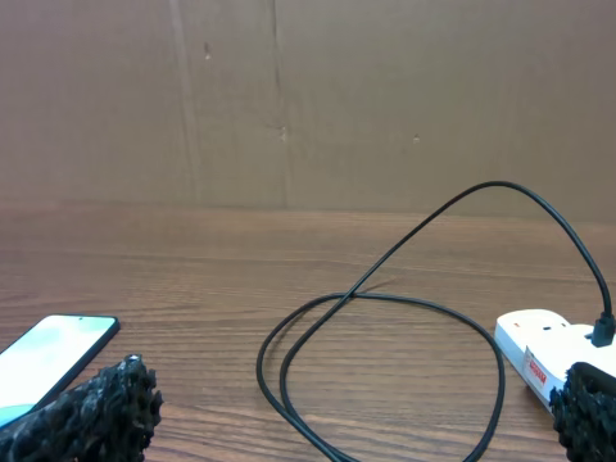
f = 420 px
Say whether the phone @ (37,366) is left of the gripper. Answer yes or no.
yes
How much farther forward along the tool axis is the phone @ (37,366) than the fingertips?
7 inches
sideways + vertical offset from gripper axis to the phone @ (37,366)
11 inches to the left, then 7 inches down
